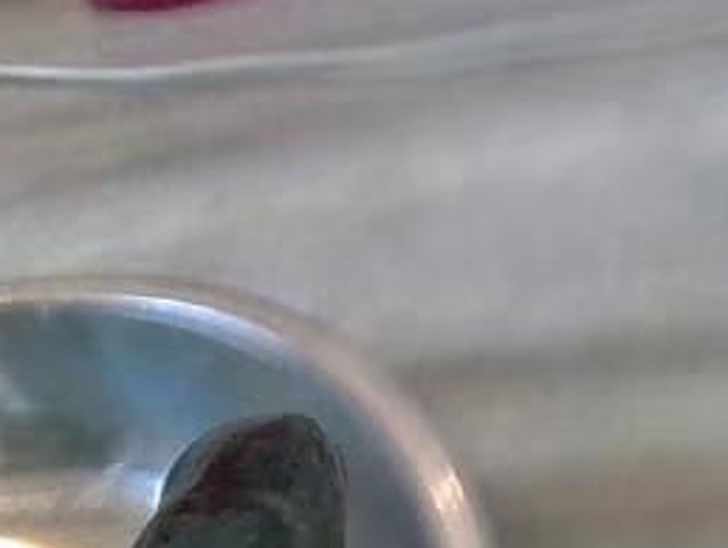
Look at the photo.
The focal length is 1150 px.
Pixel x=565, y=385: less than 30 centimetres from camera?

yes

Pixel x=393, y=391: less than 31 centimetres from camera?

yes

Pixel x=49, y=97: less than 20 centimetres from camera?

no

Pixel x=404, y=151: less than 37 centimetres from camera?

yes

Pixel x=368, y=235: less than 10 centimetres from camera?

no

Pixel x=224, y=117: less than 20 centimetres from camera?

no

